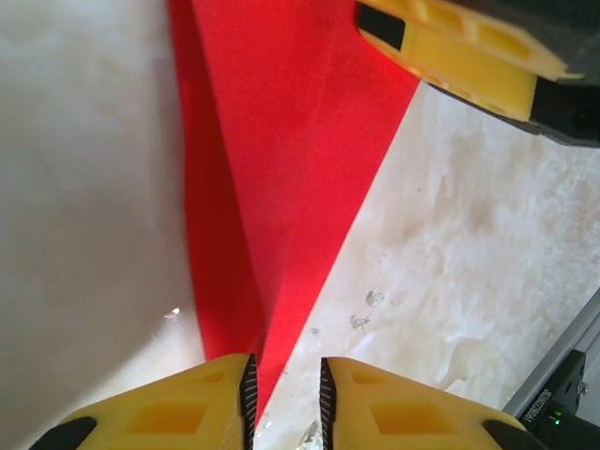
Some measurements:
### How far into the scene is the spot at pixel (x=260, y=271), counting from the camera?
11.8 cm

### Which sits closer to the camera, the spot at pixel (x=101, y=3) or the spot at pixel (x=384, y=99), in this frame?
the spot at pixel (x=101, y=3)

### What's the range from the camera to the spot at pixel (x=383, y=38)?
12.6 cm

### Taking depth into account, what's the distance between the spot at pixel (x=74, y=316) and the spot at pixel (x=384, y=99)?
11.2 cm

